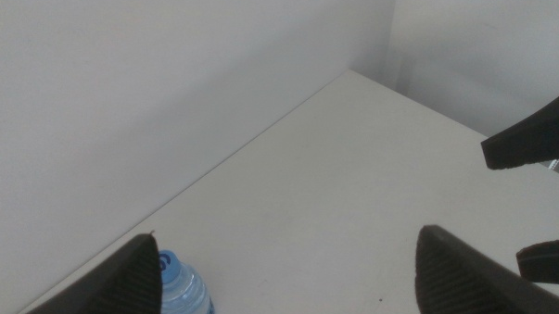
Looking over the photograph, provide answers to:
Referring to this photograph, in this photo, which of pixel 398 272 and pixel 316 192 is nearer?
pixel 398 272

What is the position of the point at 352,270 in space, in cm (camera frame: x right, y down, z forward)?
(10.2, 15.9, 58.7)

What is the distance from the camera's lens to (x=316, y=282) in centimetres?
57.9

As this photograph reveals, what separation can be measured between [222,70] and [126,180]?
20.9cm

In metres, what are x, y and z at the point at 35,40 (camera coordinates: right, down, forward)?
(-0.237, -0.114, 0.409)

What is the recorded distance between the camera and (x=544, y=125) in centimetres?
20.9

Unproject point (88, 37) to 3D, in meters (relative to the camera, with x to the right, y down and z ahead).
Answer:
(-0.202, -0.127, 0.446)

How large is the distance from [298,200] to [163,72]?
0.286m

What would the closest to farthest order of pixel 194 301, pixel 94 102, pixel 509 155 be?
pixel 509 155 < pixel 194 301 < pixel 94 102

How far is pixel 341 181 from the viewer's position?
692 millimetres

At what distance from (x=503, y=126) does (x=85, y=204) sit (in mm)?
802

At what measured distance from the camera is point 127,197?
0.614 metres

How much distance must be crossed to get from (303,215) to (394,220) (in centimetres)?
13.7

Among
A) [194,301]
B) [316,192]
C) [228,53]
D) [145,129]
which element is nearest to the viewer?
[194,301]

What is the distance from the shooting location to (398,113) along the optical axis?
0.789 meters

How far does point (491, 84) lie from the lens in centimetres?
84.2

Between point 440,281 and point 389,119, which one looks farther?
point 389,119

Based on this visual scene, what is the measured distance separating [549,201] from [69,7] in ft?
2.270

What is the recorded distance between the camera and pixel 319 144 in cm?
75.2

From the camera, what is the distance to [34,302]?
0.586m

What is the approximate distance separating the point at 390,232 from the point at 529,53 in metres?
0.426

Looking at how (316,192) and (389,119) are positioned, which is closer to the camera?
(316,192)

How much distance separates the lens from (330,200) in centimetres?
66.8
